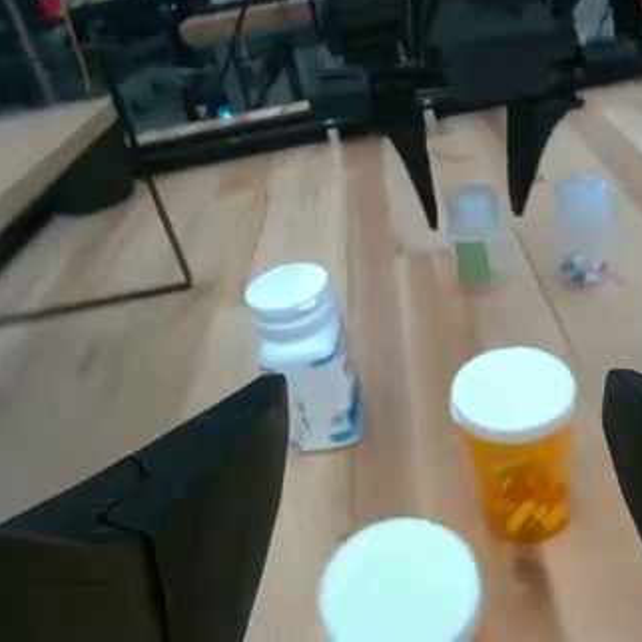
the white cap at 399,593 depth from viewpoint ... 172 millimeters
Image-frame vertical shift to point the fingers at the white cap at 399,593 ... Down
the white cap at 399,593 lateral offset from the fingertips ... 6 millimeters to the left
